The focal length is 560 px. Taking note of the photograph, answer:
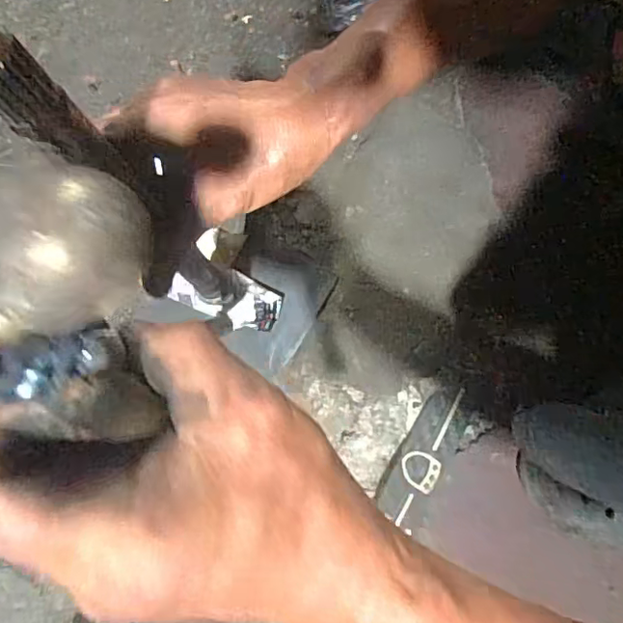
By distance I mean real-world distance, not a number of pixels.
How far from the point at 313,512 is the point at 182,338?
65 millimetres

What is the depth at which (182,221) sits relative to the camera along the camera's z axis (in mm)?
262

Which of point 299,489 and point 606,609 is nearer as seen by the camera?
point 299,489

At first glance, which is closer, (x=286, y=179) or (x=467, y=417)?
(x=286, y=179)

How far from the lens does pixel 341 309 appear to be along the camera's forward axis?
51.9cm

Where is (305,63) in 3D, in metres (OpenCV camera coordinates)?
(-0.003, -0.134, 0.282)

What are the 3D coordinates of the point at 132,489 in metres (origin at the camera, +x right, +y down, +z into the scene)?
(-0.047, 0.045, 0.157)

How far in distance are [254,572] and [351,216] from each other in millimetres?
415

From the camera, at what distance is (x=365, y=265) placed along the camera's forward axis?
527 millimetres

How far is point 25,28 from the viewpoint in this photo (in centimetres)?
58.9

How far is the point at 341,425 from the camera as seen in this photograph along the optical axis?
0.537 metres

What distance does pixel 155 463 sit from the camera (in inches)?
6.39

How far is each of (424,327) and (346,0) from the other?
1.253 feet

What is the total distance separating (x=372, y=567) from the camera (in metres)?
0.187

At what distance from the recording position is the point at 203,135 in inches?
9.55

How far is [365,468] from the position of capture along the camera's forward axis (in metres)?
0.520

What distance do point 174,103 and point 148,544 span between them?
17.6 centimetres

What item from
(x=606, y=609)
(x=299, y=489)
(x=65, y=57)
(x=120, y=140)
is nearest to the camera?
(x=299, y=489)

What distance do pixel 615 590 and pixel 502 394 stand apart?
16.7 centimetres

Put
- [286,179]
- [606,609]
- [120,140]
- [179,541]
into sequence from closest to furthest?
[179,541] < [120,140] < [286,179] < [606,609]

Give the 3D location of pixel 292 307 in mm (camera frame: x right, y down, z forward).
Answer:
(-19, -8, 555)

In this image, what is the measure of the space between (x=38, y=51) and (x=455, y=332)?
0.547 metres

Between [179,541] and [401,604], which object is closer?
[179,541]
